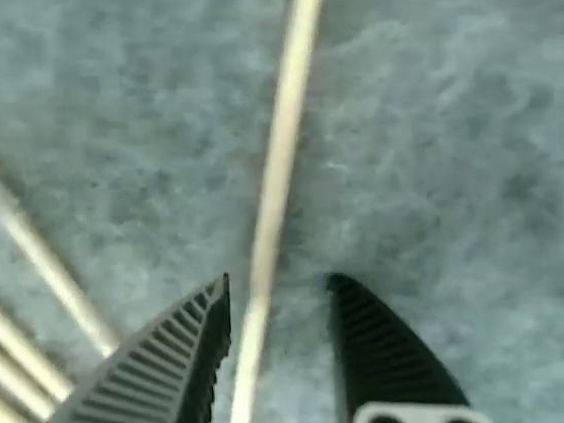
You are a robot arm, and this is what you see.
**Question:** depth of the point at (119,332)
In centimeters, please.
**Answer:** Estimated at 15 cm.

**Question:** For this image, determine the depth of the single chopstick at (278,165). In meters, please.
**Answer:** Roughly 0.11 m.

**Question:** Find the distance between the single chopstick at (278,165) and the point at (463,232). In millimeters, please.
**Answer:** It comes to 48 mm.

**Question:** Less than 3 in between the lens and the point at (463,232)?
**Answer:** No.

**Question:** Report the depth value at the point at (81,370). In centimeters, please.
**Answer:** Roughly 15 cm.

